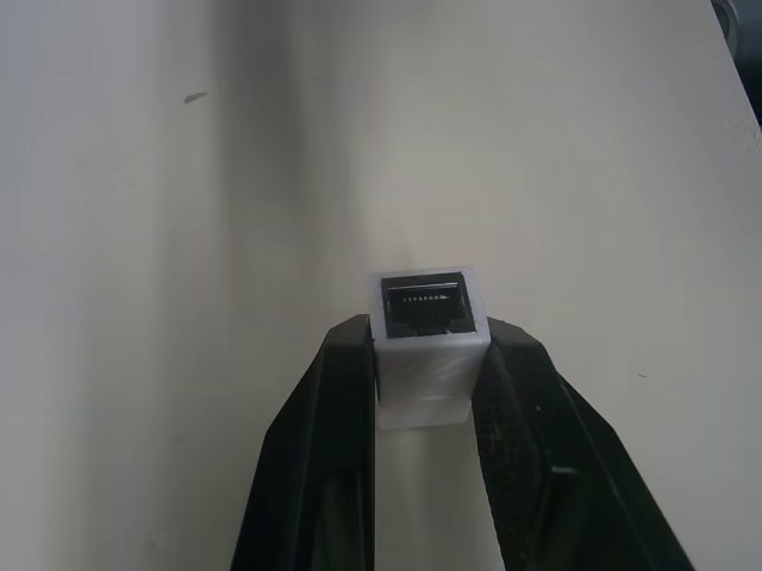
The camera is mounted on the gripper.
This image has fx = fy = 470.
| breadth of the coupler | 2.0 centimetres |
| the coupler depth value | 8.1 centimetres |
